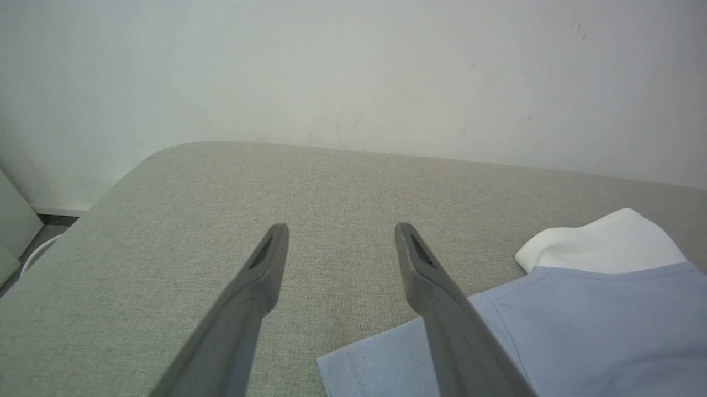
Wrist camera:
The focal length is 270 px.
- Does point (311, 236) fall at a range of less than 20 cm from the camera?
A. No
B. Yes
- A. No
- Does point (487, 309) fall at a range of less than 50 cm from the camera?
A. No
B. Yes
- B. Yes
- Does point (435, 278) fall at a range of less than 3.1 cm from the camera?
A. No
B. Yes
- A. No
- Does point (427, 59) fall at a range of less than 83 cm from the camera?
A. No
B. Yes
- B. Yes
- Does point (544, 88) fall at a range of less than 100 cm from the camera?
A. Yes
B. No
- A. Yes
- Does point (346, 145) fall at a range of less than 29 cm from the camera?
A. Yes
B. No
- B. No
